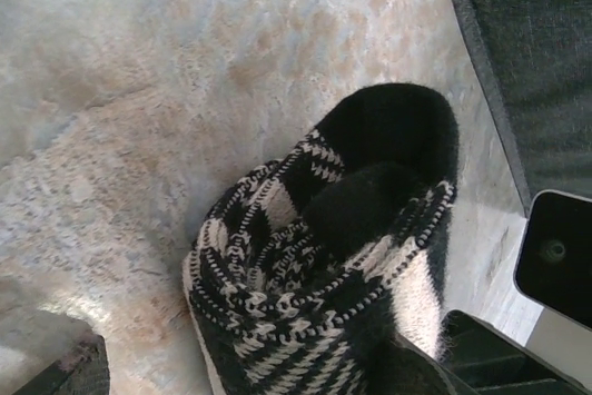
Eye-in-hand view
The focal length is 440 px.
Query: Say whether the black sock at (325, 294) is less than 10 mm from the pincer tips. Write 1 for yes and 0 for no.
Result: 0
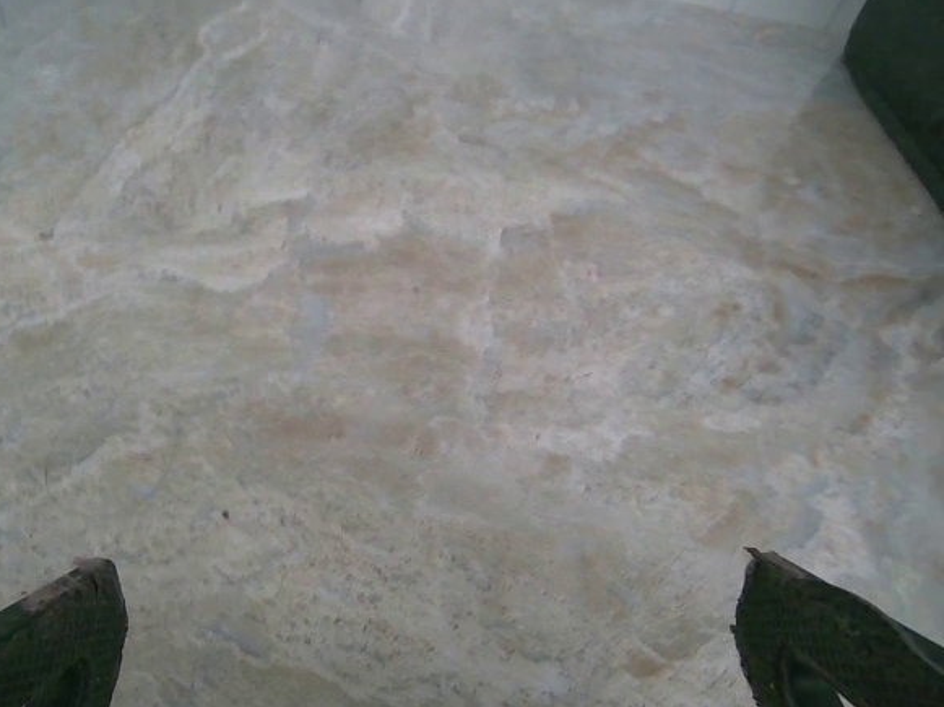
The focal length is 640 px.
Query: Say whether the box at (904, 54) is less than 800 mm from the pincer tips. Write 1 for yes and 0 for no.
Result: 1
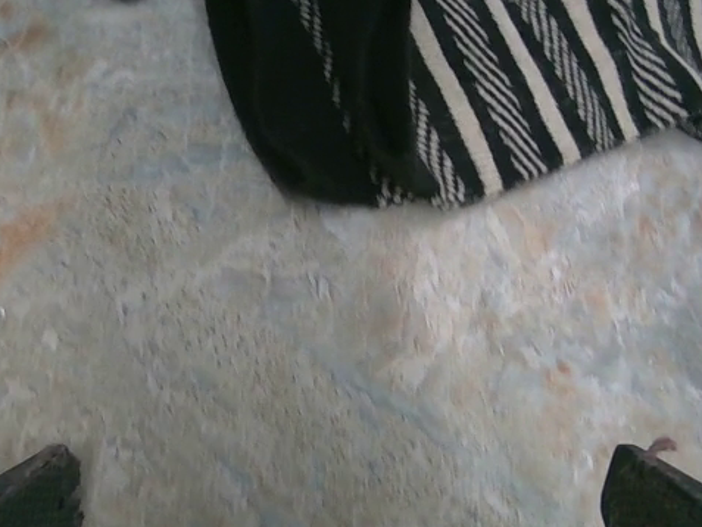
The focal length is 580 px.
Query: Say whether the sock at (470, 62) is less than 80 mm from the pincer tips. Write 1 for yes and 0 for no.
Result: 0
